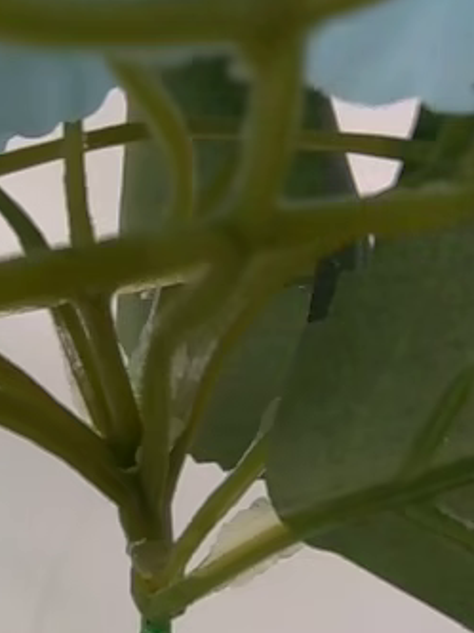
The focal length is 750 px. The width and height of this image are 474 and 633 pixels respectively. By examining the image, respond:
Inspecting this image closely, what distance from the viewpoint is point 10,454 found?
49.9 cm

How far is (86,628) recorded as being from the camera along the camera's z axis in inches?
18.12

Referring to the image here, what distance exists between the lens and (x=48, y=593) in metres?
0.474

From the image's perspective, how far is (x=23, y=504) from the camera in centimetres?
49.0

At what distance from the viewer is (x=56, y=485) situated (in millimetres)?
482

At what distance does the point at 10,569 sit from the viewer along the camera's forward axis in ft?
1.605

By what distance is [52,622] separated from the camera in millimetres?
471

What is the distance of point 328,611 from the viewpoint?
0.404 meters
